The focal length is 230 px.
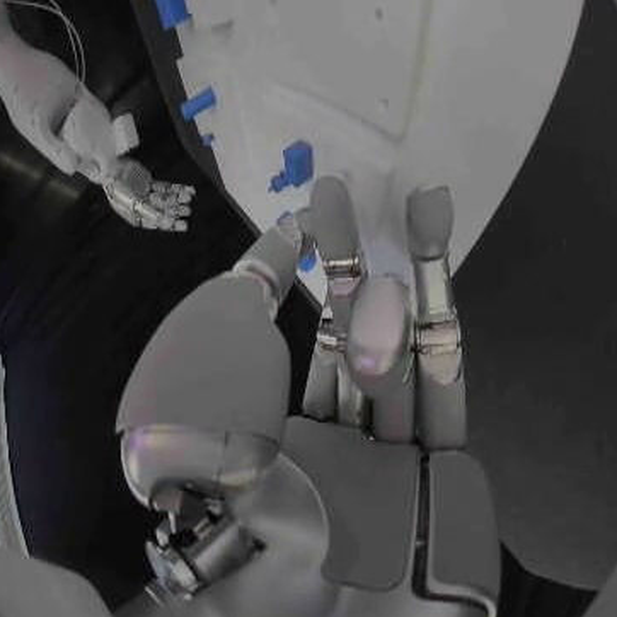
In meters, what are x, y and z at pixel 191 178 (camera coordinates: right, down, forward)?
(-0.578, -0.513, 0.980)

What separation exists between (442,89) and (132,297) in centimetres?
104.8

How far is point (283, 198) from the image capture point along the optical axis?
0.787 ft

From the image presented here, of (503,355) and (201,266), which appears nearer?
(503,355)

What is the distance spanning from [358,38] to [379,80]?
1.9cm

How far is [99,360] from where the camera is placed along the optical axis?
68.2 centimetres

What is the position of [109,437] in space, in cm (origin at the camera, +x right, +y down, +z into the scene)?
(-69.4, 38.1, 58.7)

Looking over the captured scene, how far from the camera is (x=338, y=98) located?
0.104 m

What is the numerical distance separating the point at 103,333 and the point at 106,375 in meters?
0.159

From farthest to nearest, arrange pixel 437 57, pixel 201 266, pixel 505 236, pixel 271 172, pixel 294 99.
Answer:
pixel 201 266 → pixel 271 172 → pixel 294 99 → pixel 505 236 → pixel 437 57

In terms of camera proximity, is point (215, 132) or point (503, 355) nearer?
point (503, 355)

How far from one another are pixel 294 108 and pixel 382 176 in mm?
73

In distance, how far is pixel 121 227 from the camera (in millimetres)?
910

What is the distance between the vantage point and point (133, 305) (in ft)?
2.499

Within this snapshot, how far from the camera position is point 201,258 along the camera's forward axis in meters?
0.820

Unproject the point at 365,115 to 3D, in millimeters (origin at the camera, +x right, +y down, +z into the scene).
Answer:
(30, -78, 100)

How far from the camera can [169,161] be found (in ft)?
3.342

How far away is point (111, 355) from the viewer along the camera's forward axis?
2.269ft

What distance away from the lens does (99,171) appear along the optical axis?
0.241 metres

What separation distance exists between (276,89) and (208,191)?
978mm

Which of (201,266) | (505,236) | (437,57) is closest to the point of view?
(437,57)

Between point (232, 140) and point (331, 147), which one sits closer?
point (331, 147)

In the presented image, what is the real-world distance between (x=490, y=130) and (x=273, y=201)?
9.14 inches
